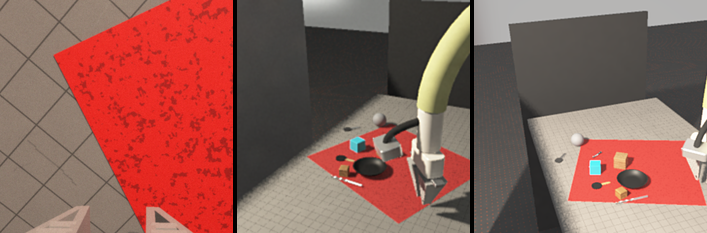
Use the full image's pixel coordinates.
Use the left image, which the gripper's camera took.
### Camera-to-pixel (106, 66) range?
13.3cm

### What distance separates pixel (172, 84) from the camera?
13.2cm

### Looking at this photo, what's the depth of pixel (29, 78)?
13.7cm

